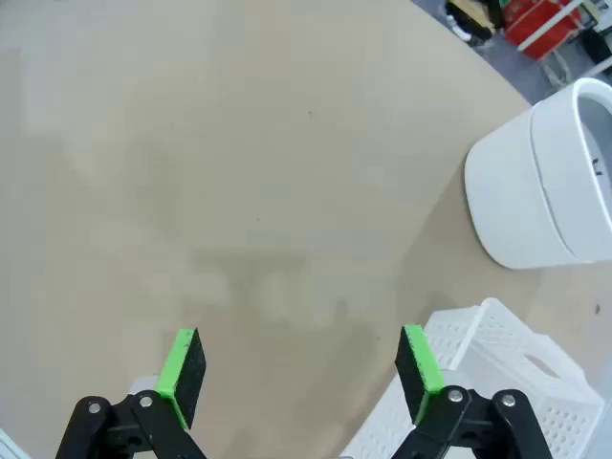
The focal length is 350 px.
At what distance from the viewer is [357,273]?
10.22 inches

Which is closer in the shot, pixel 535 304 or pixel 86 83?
pixel 86 83

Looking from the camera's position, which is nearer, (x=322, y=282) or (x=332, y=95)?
(x=322, y=282)

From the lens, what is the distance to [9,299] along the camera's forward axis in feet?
0.67

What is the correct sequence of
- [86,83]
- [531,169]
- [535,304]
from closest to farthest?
[531,169]
[86,83]
[535,304]

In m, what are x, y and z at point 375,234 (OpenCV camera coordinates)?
(0.054, -0.002, 0.266)

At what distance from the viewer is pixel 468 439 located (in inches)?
3.30

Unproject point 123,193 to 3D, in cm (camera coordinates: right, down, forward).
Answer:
(-13.6, -3.3, 23.4)

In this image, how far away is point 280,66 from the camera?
27.0cm

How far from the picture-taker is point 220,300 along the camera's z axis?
238mm

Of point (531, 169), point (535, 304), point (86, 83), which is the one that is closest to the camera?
point (531, 169)

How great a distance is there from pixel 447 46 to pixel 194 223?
0.31 metres

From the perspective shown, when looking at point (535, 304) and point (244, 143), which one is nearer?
point (244, 143)

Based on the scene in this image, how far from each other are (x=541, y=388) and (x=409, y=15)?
1.326 ft

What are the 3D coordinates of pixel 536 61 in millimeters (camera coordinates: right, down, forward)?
(1436, -1094, 1614)

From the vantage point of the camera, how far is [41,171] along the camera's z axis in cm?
22.2

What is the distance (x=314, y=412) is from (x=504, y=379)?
0.17 m

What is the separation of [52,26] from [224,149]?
246 millimetres

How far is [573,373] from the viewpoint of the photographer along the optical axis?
0.681 ft

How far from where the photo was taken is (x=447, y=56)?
1.013 ft

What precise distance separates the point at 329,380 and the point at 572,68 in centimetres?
265.4

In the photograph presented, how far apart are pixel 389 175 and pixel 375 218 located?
39mm

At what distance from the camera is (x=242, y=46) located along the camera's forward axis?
0.27 metres
